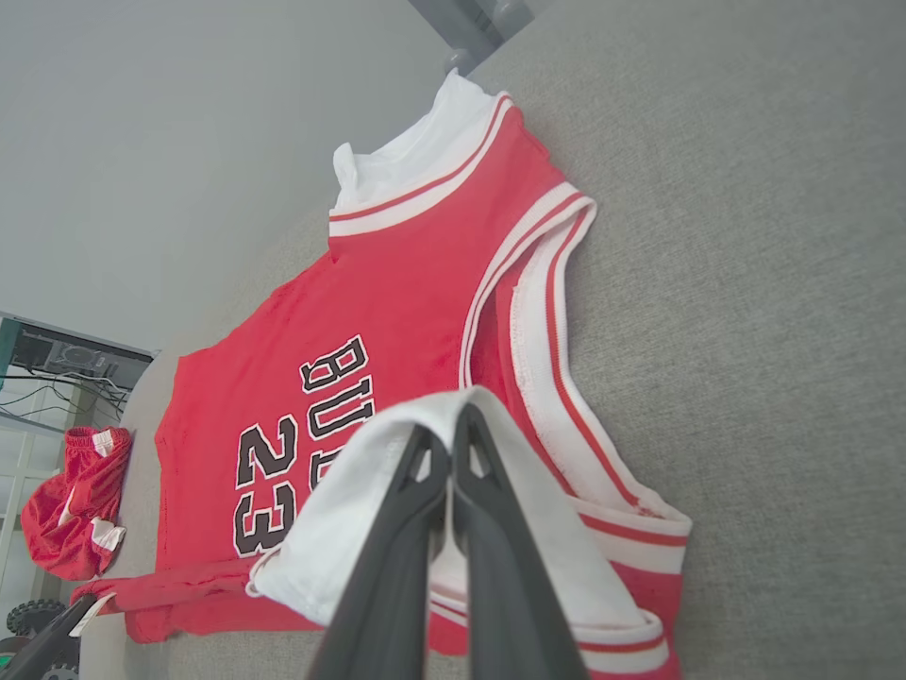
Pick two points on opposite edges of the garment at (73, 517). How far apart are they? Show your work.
True size ≈ 16.9 cm
Edges: (68, 579), (81, 427)
Size in the image = √((81 − 68)² + (579 − 427)²) = 153 px
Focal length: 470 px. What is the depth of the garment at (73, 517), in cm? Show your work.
Distance = focal length × true size / size in the image = 470 × 16.9 / 153 = 51.9 cm
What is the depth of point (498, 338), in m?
0.199
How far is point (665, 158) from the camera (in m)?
0.182
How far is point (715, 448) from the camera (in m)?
0.141
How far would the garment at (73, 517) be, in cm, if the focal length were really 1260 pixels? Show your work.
Distance = focal length × true size / size in the image = 1260 × 16.9 / 153 = 139.2 cm
